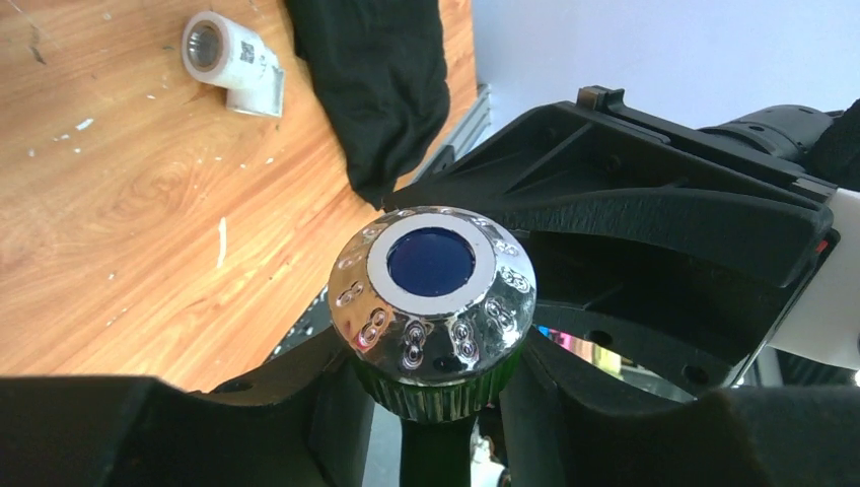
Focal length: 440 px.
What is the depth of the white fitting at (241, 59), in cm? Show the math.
Actual size ~ 3.6 cm
Edge pixels: (219, 85), (260, 39)
Size in pixels = sqrt((260 - 219)**2 + (85 - 39)**2) = 62 px
Distance from the camera = focal length * actual size / size in pixels = 440 * 3.6 / 62 = 25.5 cm
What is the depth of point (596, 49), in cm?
69.0
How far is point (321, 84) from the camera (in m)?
0.354
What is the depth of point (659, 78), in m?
0.681
